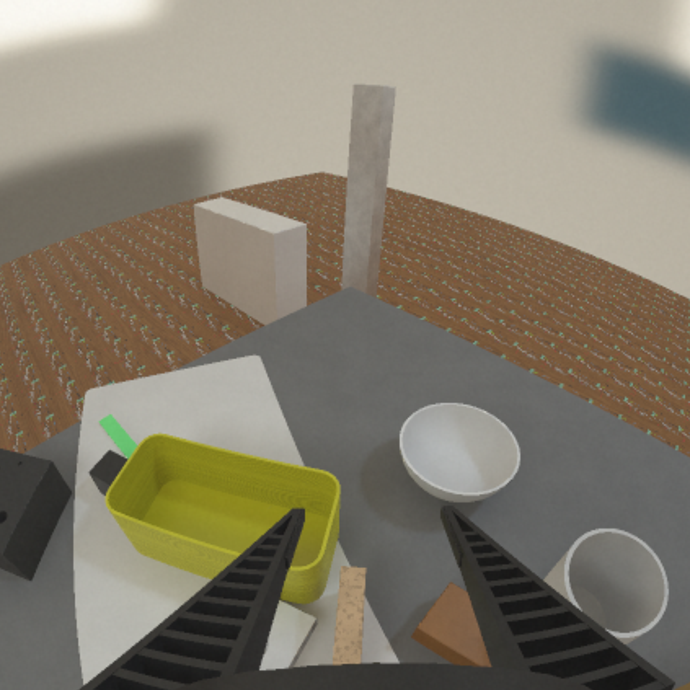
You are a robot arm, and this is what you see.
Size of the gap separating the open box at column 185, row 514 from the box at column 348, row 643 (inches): 0.5
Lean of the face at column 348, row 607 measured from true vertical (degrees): 90
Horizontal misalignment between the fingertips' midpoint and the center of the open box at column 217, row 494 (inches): 5.9
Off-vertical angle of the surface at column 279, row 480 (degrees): 0
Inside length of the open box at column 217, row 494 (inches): 7.5
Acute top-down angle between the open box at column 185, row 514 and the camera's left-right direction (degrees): 12
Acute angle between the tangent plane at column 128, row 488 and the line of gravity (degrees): 0
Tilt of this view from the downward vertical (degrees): 56
